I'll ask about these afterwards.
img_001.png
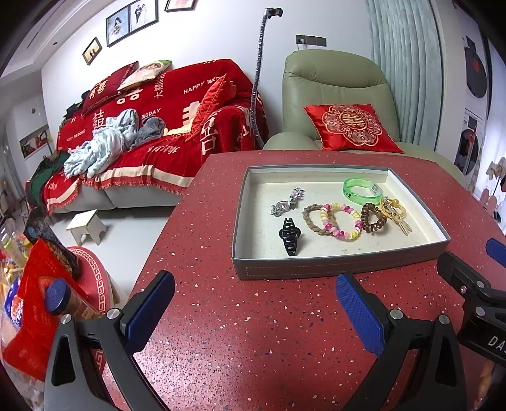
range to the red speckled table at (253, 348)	5.8 inches.
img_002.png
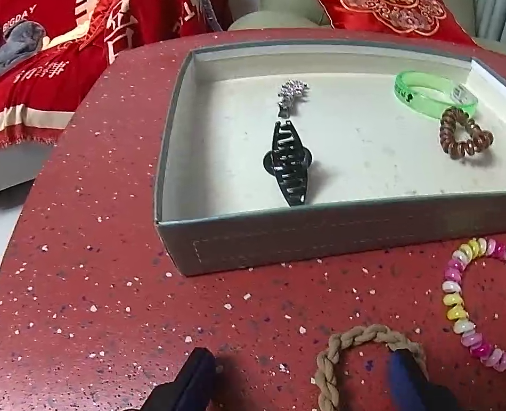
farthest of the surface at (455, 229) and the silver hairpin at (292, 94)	The silver hairpin at (292, 94).
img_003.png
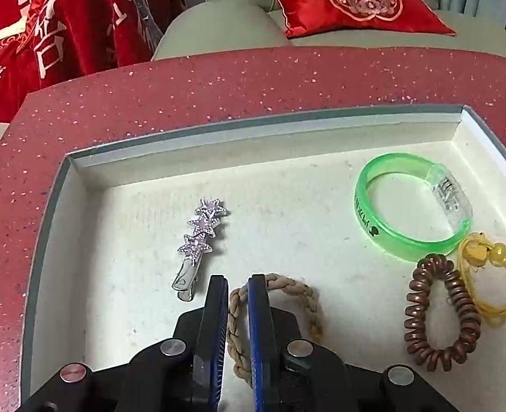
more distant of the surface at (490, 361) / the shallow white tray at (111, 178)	The shallow white tray at (111, 178).
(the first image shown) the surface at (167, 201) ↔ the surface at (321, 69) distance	48.4 inches.
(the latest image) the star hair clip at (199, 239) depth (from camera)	6.6 inches.
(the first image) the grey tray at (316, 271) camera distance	7.5 inches.
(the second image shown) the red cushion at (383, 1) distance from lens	26.9 inches.
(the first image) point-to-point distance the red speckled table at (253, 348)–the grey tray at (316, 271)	3.9 inches.
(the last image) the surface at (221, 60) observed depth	12.3 inches.
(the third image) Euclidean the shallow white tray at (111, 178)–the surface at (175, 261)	3.0 inches.
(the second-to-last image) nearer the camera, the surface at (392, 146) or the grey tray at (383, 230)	The grey tray at (383, 230).
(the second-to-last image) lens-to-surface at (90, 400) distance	4.4 inches.
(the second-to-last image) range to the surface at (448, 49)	15.4 inches.
